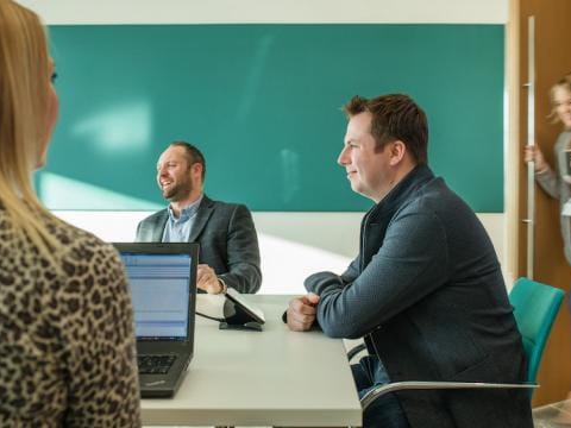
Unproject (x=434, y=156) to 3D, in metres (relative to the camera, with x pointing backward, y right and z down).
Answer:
(-4.51, 0.92, -0.36)

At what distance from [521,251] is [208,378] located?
2.58 meters

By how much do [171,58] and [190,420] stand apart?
3611 millimetres

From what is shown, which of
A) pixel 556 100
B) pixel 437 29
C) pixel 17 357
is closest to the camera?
pixel 17 357

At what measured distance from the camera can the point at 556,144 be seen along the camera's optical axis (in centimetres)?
362

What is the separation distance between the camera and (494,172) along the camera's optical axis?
4477mm

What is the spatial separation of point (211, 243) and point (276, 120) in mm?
1518

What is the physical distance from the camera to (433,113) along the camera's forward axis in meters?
4.49

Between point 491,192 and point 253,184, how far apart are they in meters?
1.47

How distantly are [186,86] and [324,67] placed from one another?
0.87 m

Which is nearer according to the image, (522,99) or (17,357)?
(17,357)

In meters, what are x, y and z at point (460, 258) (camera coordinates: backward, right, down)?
(-1.84, 0.44, 0.11)

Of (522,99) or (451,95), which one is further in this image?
(451,95)

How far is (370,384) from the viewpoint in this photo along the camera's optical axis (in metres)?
2.19

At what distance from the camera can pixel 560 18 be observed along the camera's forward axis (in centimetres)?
363

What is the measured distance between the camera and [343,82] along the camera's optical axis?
4.55 meters

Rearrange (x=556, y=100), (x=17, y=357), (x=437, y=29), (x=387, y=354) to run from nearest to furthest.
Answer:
(x=17, y=357)
(x=387, y=354)
(x=556, y=100)
(x=437, y=29)

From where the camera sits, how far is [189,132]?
182 inches

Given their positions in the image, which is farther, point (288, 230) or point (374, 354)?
point (288, 230)

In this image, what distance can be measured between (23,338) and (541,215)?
10.8ft

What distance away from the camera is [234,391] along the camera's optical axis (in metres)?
1.40

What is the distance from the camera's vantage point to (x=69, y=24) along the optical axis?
15.2ft

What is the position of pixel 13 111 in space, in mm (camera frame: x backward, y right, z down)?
(-779, -281, -106)
